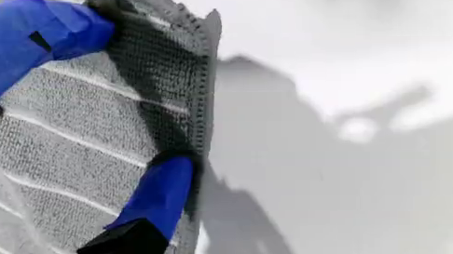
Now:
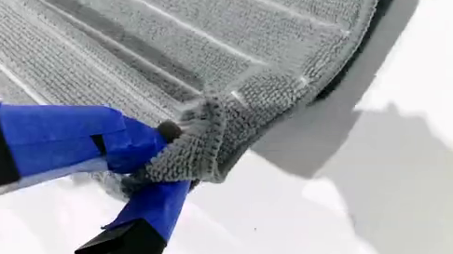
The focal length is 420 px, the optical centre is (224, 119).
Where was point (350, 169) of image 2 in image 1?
out of view
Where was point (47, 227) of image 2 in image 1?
out of view
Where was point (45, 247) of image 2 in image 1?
out of view
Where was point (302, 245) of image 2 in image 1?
out of view
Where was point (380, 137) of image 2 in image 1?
out of view
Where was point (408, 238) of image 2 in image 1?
out of view
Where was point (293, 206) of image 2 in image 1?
out of view
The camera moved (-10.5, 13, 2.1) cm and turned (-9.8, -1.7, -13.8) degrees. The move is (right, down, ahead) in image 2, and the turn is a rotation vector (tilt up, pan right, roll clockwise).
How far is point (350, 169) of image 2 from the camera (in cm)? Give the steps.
Match in image 1: out of view, so can't triangulate
Depth by eye ≈ 18.5 cm
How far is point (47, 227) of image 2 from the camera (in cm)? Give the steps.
Match in image 1: out of view, so can't triangulate
Depth by eye ≈ 39.6 cm
